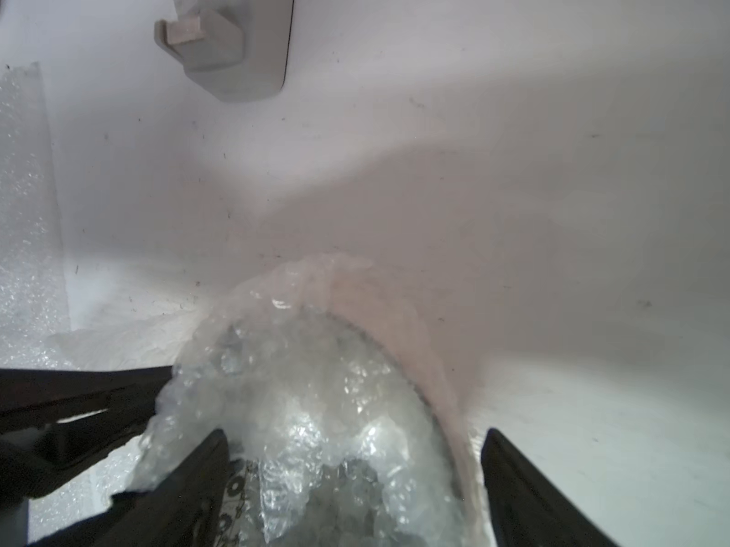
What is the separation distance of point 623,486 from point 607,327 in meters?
0.06

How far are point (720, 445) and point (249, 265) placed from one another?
0.21 metres

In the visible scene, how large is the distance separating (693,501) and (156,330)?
28.8 centimetres

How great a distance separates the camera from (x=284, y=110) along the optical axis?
0.542 feet

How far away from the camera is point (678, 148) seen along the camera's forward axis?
0.367 feet

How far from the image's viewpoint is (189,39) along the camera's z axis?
13.5 centimetres

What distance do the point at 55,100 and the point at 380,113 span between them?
0.923 feet

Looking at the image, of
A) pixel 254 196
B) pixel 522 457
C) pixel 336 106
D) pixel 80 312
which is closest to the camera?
pixel 522 457

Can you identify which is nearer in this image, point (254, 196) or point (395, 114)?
point (395, 114)

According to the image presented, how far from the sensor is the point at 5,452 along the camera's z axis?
0.08 metres

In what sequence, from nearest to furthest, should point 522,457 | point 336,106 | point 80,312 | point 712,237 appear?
point 522,457, point 712,237, point 336,106, point 80,312

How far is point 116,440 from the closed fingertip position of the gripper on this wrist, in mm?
90

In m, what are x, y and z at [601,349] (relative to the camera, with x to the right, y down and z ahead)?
(0.093, 0.028, 0.124)

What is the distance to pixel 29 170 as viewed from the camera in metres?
0.26

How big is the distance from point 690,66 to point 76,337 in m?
0.40

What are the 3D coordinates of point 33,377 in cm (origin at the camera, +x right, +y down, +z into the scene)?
(-9.5, 2.8, 8.5)

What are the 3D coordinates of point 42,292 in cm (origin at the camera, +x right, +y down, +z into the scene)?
(-28.5, 1.6, 26.2)

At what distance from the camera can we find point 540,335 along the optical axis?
13.1cm

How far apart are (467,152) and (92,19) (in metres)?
0.29

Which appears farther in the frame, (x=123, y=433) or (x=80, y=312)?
(x=80, y=312)

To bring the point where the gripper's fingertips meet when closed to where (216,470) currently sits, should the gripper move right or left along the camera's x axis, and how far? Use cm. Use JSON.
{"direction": "left", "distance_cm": 3.9}

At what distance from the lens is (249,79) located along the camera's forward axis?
6.06 inches

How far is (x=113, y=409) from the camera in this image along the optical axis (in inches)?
4.13

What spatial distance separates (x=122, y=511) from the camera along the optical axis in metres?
0.09

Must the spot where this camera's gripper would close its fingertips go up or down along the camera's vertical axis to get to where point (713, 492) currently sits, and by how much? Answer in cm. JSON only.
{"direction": "down", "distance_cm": 2.3}

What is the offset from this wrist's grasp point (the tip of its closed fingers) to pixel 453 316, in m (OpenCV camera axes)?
(0.043, -0.032, 0.047)

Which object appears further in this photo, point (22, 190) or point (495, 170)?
point (22, 190)
